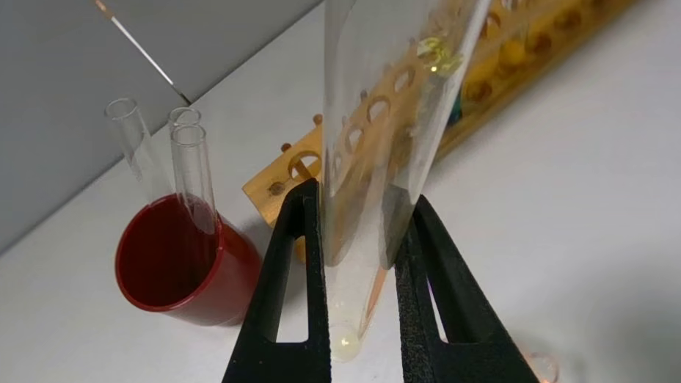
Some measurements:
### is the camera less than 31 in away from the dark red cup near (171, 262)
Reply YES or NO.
YES

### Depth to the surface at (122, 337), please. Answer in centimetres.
38.4

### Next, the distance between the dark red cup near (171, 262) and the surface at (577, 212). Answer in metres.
0.294

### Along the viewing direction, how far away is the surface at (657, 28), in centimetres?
38.5

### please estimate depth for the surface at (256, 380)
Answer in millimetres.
73

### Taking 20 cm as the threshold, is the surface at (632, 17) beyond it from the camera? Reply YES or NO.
YES

